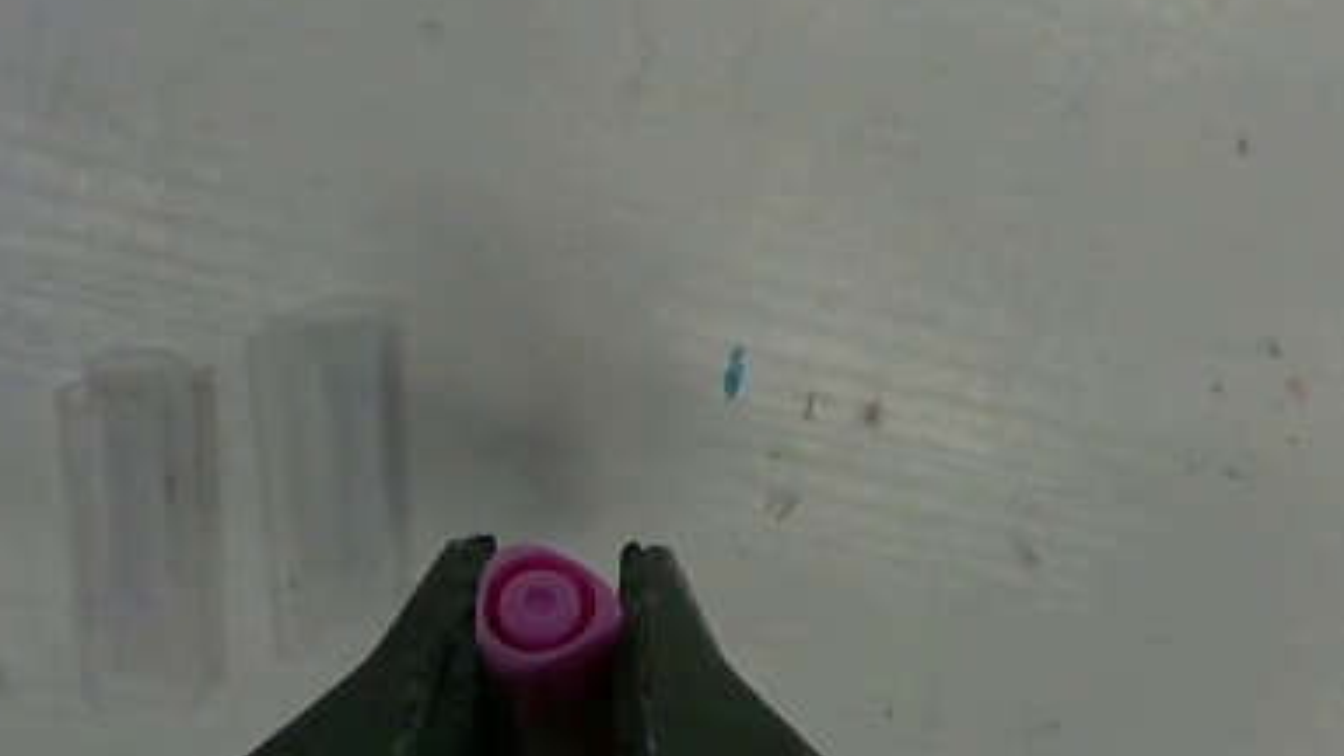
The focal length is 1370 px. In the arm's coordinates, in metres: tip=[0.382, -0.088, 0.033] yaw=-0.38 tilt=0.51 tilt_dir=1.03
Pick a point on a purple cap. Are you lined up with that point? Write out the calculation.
Purple cap: at (544, 645)
Where the gripper would land: (587, 572)
Offset right in the image ≈ -0.005 m
Offset up in the image ≈ 0.010 m (as if seen from straight overhead; perspective puts the point's pixel below the landing spot)
Image right, in the arm's axes = (cos(yaw), sin(yaw)) = (cos(-0.38), sin(-0.38)) = (0.929, -0.371)
Image up, in the arm's axes = (-sin(yaw), cos(yaw)) = (0.371, 0.929)
Move = offset right · image right + offset up · image up = -0.005 · (0.929, -0.371) + 0.010 · (0.371, 0.929) = (-0.001, 0.011) m
New position = tip + move = (0.382, -0.088) + (-0.001, 0.011) = (0.381, -0.077) m
Distance to move = √((-0.001)² + 0.011²) = 0.011 m
Lined up (within 0.02 m)? 0.011 < 0.02, so yes
